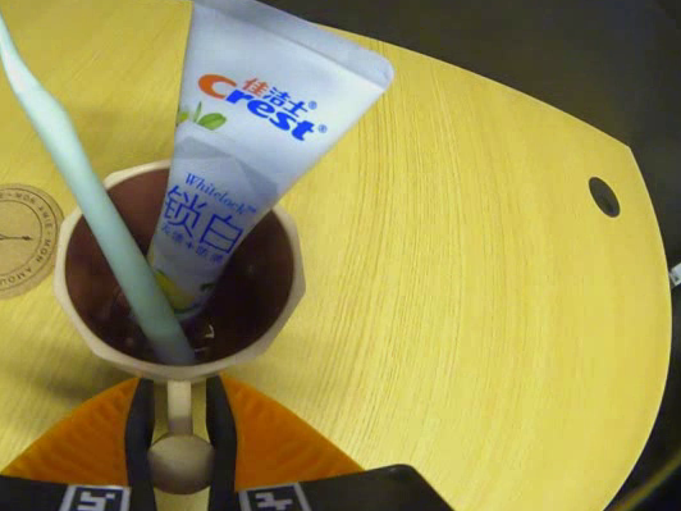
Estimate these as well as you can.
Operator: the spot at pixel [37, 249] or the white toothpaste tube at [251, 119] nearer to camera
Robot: The white toothpaste tube at [251, 119]
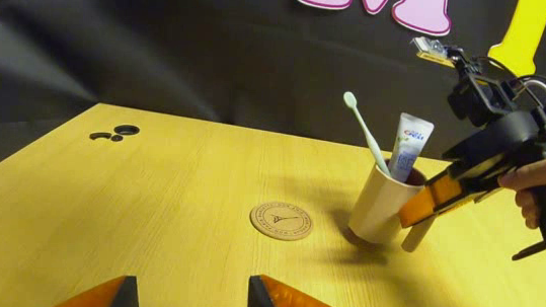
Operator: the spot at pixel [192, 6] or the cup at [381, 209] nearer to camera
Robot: The cup at [381, 209]
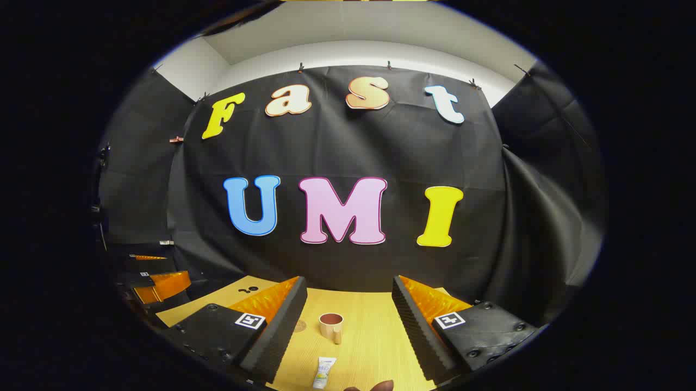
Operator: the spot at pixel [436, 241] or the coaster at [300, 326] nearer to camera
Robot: The coaster at [300, 326]
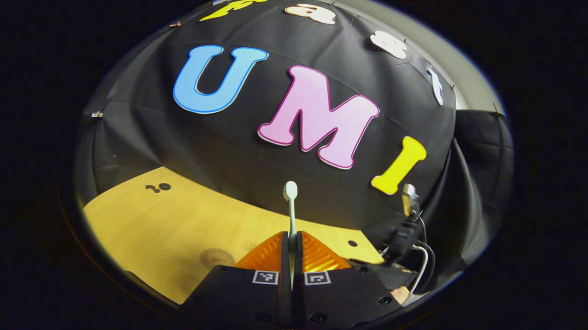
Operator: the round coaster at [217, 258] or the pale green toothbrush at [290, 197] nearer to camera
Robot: The pale green toothbrush
